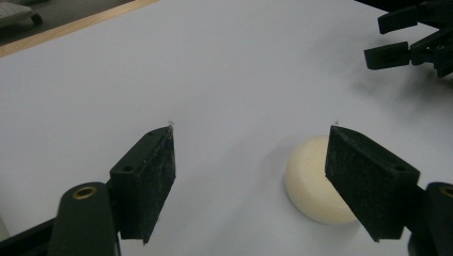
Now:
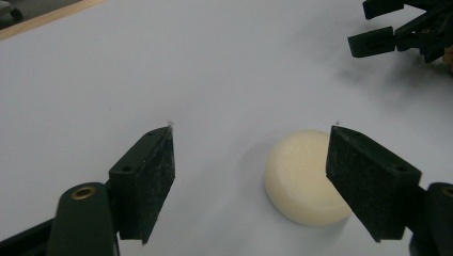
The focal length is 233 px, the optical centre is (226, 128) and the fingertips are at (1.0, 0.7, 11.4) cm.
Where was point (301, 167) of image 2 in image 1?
[321, 168]
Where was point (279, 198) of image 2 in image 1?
[300, 197]
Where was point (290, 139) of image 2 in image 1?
[309, 143]
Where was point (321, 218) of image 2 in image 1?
[339, 216]
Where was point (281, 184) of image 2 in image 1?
[303, 183]
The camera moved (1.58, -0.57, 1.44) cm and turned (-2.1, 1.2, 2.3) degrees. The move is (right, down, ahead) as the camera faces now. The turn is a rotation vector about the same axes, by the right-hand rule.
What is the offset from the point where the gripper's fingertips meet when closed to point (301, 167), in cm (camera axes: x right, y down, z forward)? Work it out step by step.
Match in image 1: (321, 168)
Lens distortion: small
Corrected for the turn = (321, 168) rotated by (2.1, -1.2, -2.3) degrees = (316, 155)
Shift in x = 316 - 301 = 15 px
Pixels from centre = 316 - 226 = 90 px
Depth = (focal length · move right - pixels from centre · move ahead) / shift = (233 · 1.58 - 90 · 1.44) / 15 = (368.14 - 129.6) / 15 = 238.54 / 15 = 15.9 cm
Right of the camera = (x - centre x) · depth / focal length = (301 - 226) · 15.9 / 233 = 5.1 cm
Down from the camera = (y - centre y) · depth / focal length = (167 - 128) · 15.9 / 233 = 2.7 cm
Offset = (right, down, depth) - fingertips = (5.1, 2.7, 15.9) - (1.0, 0.7, 11.4) = (4.1, 2.0, 4.5) cm
Would closing now pinch that exact spot? no
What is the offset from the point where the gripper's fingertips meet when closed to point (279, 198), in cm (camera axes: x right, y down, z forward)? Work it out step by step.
Match in image 1: (300, 197)
Lens distortion: small
Corrected for the turn = (300, 197) rotated by (2.1, -1.2, -2.3) degrees = (296, 185)
Shift in x = 296 - 279 = 17 px
Pixels from centre = 296 - 226 = 70 px
Depth = (focal length · move right - pixels from centre · move ahead) / shift = (233 · 1.58 - 70 · 1.44) / 17 = (368.14 - 100.8) / 17 = 267.34 / 17 = 15.7 cm
Right of the camera = (x - centre x) · depth / focal length = (279 - 226) · 15.7 / 233 = 3.6 cm
Down from the camera = (y - centre y) · depth / focal length = (198 - 128) · 15.7 / 233 = 4.7 cm
Offset = (right, down, depth) - fingertips = (3.6, 4.7, 15.7) - (1.0, 0.7, 11.4) = (2.6, 4.0, 4.3) cm
Would closing now pinch that exact spot? no
